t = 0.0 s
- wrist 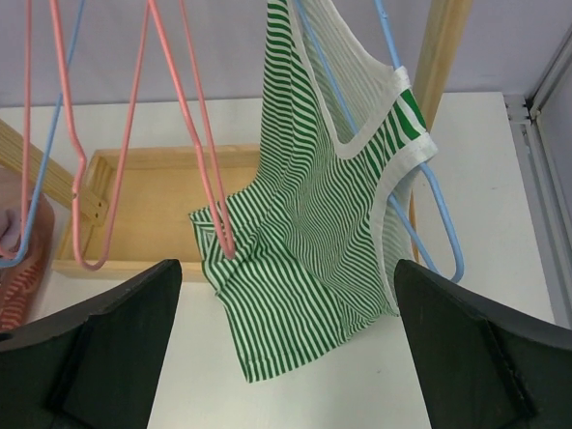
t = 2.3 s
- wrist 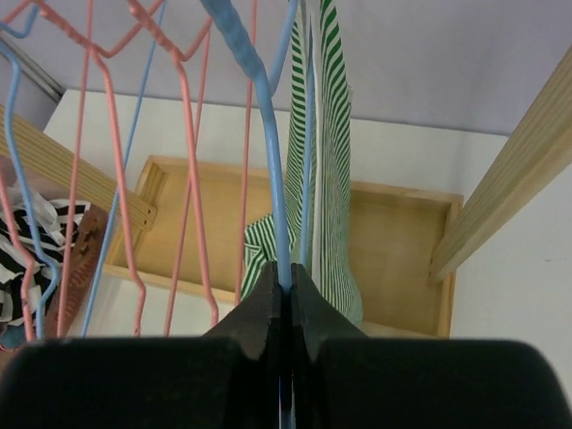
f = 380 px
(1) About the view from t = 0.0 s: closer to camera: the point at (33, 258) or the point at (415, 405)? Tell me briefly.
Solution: That would be the point at (415, 405).
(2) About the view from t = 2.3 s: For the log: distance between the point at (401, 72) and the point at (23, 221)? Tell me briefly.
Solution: approx 66.1cm
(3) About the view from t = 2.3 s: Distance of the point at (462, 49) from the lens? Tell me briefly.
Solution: 52.9cm.
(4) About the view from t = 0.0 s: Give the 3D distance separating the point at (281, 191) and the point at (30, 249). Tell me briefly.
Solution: Looks like 41.9cm.
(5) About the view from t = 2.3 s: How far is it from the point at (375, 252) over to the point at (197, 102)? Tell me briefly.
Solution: Best guess: 48.5cm.
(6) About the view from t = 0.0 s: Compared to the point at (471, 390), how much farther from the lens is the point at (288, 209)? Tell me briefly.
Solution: by 46.4cm
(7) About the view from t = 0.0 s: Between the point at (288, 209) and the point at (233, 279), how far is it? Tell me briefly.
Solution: They're about 12.8cm apart.
